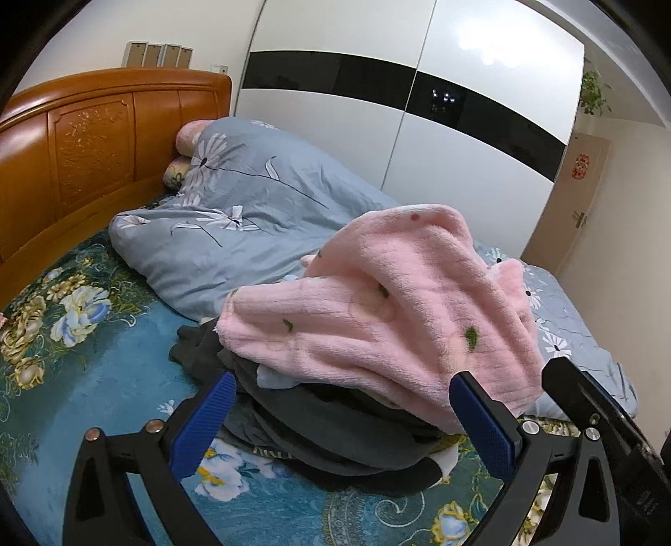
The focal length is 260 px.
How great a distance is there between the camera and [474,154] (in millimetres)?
1105

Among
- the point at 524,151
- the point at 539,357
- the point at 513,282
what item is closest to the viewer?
the point at 539,357

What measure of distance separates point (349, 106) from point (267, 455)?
1.49 meters

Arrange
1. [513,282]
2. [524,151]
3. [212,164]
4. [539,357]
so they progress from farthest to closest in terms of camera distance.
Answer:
[524,151], [212,164], [513,282], [539,357]

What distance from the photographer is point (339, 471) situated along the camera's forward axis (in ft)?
0.78

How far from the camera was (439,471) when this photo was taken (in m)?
0.29

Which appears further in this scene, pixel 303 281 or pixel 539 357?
pixel 303 281

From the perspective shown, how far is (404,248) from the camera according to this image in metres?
0.20

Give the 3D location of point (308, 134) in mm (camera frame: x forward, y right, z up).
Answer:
(1251, -167, 907)

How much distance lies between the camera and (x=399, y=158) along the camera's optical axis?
1.23m

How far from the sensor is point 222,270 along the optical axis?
0.48 m

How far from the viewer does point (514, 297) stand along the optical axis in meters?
0.21

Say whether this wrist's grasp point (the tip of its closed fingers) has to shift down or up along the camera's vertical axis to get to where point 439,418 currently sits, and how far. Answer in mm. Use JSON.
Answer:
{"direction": "down", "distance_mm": 57}

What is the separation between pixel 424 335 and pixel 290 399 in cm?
15.2

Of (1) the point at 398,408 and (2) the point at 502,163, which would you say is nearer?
(1) the point at 398,408

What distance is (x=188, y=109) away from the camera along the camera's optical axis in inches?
29.92

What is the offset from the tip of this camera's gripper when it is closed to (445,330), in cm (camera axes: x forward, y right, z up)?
(4.0, 7.6, 0.9)

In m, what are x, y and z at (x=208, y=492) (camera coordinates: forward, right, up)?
(0.242, -0.178, -0.271)

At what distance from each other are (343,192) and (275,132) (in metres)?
0.33

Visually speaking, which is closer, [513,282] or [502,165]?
[513,282]

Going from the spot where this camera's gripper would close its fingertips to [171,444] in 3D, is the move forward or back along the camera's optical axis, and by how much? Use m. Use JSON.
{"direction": "back", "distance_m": 0.075}

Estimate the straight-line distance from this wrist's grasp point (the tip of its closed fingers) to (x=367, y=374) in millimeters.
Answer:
70

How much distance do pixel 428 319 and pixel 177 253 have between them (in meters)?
0.49

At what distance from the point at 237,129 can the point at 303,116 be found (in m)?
0.65

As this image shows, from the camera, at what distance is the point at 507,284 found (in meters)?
0.21

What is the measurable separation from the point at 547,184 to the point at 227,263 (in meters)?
1.68

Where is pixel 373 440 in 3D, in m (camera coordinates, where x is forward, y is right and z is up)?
(0.215, 0.033, -0.137)
